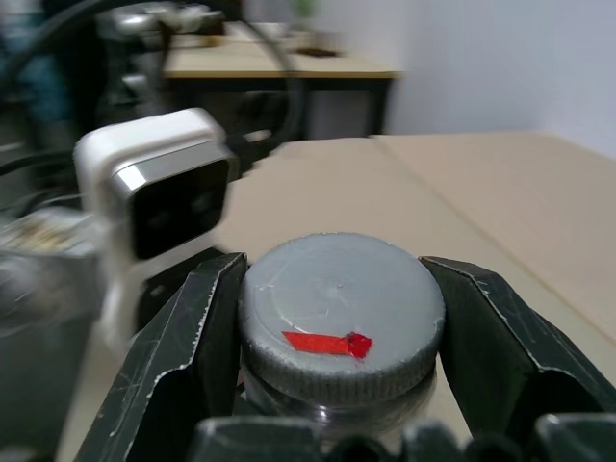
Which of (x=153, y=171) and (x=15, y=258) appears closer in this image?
(x=153, y=171)

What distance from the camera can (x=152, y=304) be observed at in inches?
6.09

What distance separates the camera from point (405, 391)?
0.07m

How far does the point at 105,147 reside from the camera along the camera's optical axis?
0.12m

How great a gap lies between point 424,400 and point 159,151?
10.5 centimetres

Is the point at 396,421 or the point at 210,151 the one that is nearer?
the point at 396,421

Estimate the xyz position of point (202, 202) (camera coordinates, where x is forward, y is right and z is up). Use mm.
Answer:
(139, -37, 11)

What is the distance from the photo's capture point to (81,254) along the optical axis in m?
0.19

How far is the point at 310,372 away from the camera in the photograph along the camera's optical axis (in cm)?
6.9

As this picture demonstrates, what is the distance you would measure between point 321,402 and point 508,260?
378 mm

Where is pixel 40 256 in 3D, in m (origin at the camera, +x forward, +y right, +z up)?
(0.192, -0.135, -0.013)

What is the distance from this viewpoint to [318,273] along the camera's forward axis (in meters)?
0.09

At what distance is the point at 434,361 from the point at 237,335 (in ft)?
0.14

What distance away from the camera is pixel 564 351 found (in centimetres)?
6.1

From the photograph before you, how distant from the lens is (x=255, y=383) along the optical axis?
0.252ft

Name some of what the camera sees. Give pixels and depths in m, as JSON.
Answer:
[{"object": "lid", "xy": [341, 313], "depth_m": 0.080}]

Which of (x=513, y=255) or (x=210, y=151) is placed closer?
(x=210, y=151)

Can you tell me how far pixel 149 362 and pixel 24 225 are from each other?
7.58 inches
